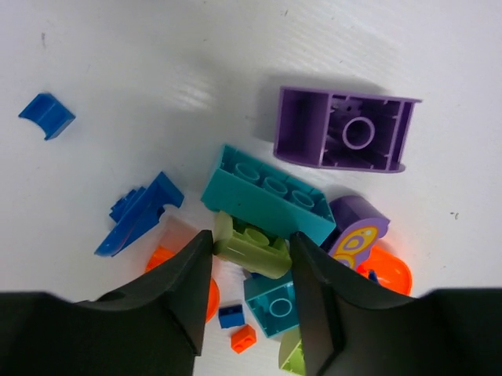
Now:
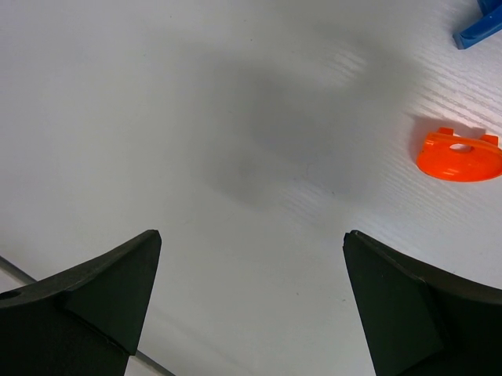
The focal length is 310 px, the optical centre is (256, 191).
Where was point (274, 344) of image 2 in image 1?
out of view
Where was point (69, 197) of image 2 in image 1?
out of view
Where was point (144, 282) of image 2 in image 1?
on the gripper
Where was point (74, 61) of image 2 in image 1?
out of view
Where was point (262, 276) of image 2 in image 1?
out of view
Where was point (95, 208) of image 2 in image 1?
out of view
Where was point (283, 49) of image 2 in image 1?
out of view
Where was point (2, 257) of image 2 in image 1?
out of view
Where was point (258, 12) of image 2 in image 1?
out of view
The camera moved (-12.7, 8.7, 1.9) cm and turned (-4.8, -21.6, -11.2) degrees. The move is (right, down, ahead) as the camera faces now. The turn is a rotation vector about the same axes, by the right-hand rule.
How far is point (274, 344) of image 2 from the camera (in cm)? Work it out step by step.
In image 1: out of view, so can't triangulate
Depth by eye ≈ 32.1 cm
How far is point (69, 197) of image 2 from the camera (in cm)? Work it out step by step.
In image 1: out of view, so can't triangulate
Depth by eye ≈ 33.8 cm
